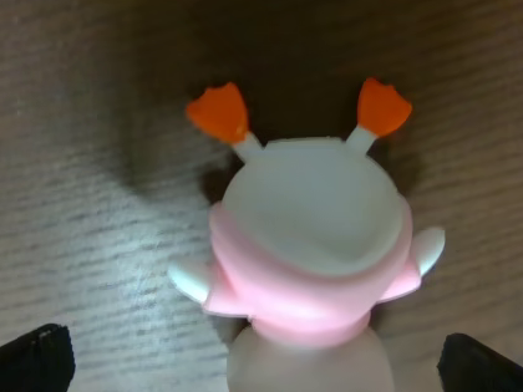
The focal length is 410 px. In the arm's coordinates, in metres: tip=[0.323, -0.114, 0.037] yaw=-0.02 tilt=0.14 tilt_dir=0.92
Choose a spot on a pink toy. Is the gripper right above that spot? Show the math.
Pink toy: at (321, 256)
Going straight down, the gripper lands at: (247, 323)
Offset right in the image ≈ 0.017 m
Offset up in the image ≈ 0.024 m
Image right, in the arm's axes = (cos(yaw), sin(yaw)) = (cos(-0.02), sin(-0.02)) = (1.000, -0.020)
Image up, in the arm's axes = (-sin(yaw), cos(yaw)) = (0.020, 1.000)
Move = offset right × image right + offset up × image up = 0.017 × (1.000, -0.020) + 0.024 × (0.020, 1.000) = (0.017, 0.024) m
Goal = tip + move = (0.323, -0.114) + (0.017, 0.024) = (0.340, -0.090) m
Distance to move = √(0.017² + 0.024²) = 0.029 m
Lined up (within 0.02 m)? 0.029 ≥ 0.02, so no
